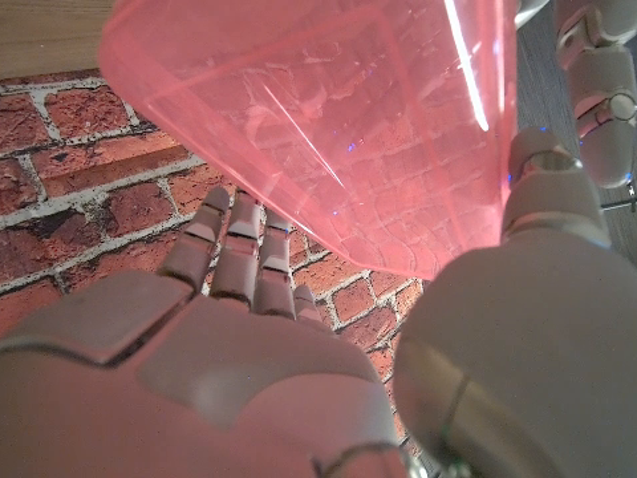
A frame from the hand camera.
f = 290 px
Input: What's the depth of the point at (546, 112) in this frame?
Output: 156.8 centimeters
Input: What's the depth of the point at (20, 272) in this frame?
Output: 35.2 centimeters
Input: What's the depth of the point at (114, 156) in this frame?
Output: 41.1 centimeters
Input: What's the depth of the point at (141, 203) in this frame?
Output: 41.2 centimeters
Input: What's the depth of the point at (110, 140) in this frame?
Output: 40.8 centimeters
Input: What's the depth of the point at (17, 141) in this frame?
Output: 36.0 centimeters
